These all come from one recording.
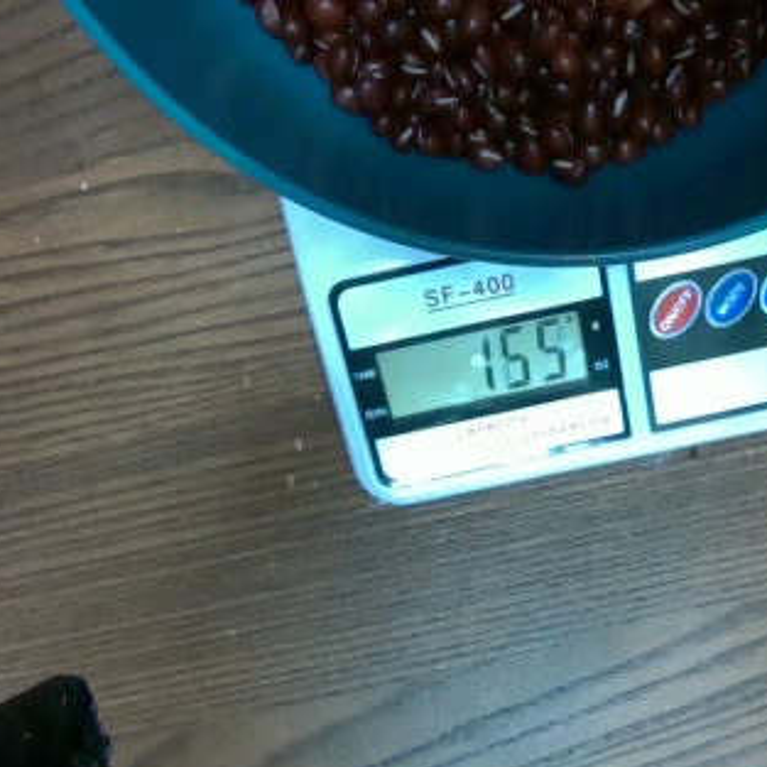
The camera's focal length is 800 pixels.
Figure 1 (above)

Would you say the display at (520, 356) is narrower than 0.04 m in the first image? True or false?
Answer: true
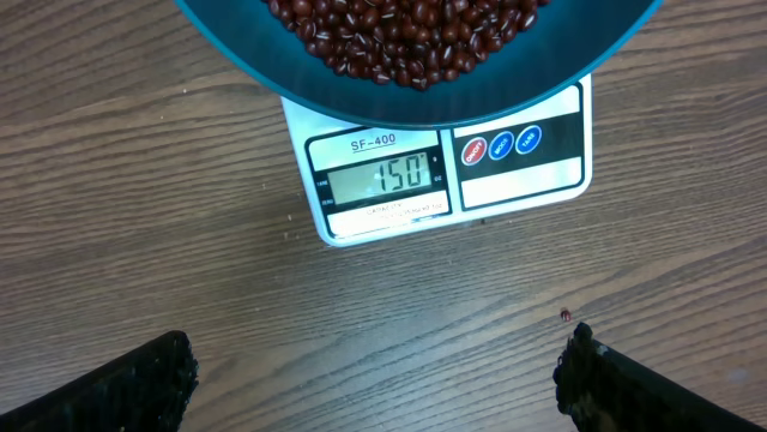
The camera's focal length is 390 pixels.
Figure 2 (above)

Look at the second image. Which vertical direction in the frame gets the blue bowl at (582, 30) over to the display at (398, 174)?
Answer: down
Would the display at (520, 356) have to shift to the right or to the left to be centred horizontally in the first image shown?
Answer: left
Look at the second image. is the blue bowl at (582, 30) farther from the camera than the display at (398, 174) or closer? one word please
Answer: closer
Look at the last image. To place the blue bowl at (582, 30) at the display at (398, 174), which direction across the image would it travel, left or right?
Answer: left
